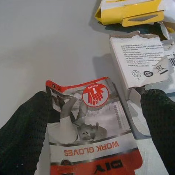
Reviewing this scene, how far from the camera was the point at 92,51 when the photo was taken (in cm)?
19.4

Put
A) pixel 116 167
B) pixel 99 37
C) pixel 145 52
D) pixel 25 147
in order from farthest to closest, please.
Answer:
pixel 99 37
pixel 145 52
pixel 116 167
pixel 25 147

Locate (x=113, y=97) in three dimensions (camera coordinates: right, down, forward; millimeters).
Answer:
(27, 10, 153)

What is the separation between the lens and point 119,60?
0.147 meters

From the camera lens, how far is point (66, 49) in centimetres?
19.4

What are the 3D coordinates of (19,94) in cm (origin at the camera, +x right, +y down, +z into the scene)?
(-7.0, 0.8, 15.2)

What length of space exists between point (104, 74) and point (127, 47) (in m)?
0.038

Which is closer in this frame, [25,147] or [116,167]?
[25,147]

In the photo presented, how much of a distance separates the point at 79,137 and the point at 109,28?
0.560ft

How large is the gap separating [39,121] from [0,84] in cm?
10.7

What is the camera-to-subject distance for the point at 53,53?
0.188 meters

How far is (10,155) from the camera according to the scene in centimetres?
5.5

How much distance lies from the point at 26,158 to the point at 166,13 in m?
0.205

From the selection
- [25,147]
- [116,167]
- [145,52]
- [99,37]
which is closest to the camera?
[25,147]

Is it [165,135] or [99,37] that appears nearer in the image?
[165,135]

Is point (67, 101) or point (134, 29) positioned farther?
point (134, 29)

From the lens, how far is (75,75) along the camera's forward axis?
0.170 meters

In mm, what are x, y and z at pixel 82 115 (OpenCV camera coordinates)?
(-5, 27, 141)

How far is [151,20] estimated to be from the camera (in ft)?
0.595

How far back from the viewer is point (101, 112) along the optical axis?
0.143 meters

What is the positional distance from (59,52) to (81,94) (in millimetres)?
70

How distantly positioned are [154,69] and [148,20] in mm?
78

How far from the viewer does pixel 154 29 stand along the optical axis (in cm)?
20.1
